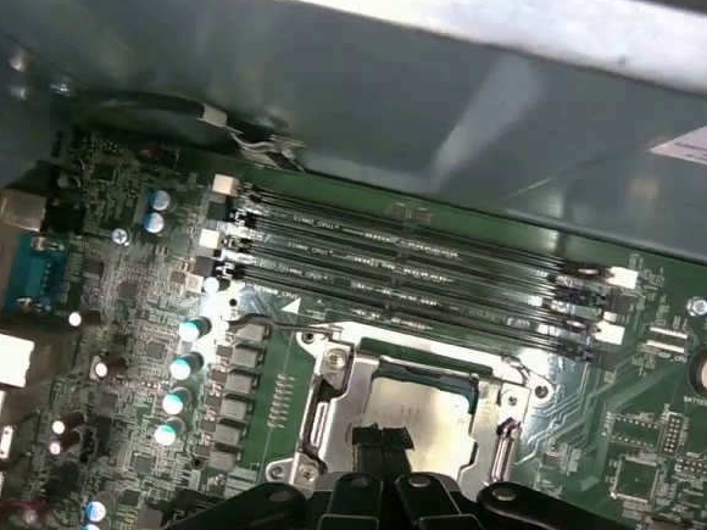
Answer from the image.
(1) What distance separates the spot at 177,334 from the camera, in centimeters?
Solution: 19.4 cm.
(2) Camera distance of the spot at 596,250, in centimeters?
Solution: 18.9 cm.
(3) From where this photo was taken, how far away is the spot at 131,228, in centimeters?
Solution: 19.4 cm.
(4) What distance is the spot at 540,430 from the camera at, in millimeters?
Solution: 192 mm.
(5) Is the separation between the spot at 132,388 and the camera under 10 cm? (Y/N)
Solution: N.
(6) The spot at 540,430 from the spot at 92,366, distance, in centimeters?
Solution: 18.1 cm.
